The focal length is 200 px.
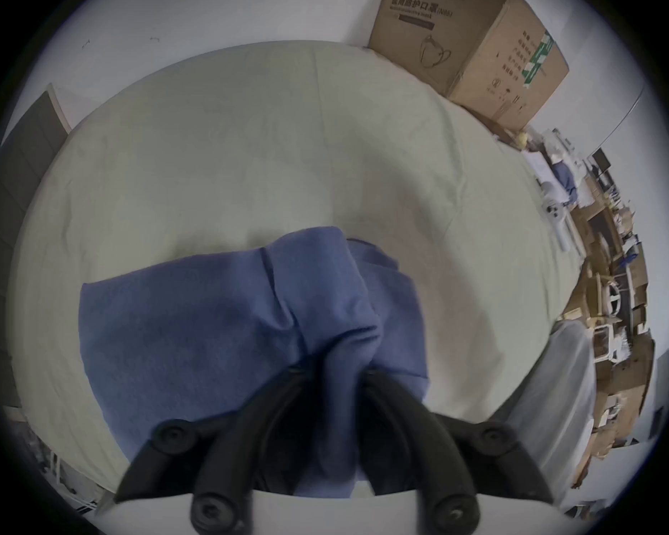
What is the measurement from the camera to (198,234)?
5.62 inches

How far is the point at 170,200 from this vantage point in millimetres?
147

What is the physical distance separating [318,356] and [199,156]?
0.230 m

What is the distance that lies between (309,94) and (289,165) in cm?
18.6

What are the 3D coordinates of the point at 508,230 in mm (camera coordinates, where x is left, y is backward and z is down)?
(-252, -222, -55)

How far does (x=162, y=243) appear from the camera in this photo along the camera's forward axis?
0.439 ft

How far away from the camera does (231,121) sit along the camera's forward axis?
0.197m

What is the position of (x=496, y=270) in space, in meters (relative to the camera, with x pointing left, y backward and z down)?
(-0.190, -0.191, 0.003)

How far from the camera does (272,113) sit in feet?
0.694

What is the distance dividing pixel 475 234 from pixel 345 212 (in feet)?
0.518

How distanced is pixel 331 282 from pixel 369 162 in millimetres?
162

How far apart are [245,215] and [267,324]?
9.8 centimetres

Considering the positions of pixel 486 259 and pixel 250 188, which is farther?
pixel 486 259

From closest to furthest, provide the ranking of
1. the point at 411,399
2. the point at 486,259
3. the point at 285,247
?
1. the point at 411,399
2. the point at 285,247
3. the point at 486,259

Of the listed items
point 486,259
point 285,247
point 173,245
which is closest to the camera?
point 285,247

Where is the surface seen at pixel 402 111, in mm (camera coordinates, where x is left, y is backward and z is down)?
(-116, -273, -270)

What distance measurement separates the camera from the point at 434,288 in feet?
0.544

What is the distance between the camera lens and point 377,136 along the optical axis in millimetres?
225

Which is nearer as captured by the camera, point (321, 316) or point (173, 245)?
point (321, 316)

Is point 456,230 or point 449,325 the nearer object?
point 449,325

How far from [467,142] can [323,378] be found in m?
0.439

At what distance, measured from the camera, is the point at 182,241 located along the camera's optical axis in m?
0.138

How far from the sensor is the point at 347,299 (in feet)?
0.347
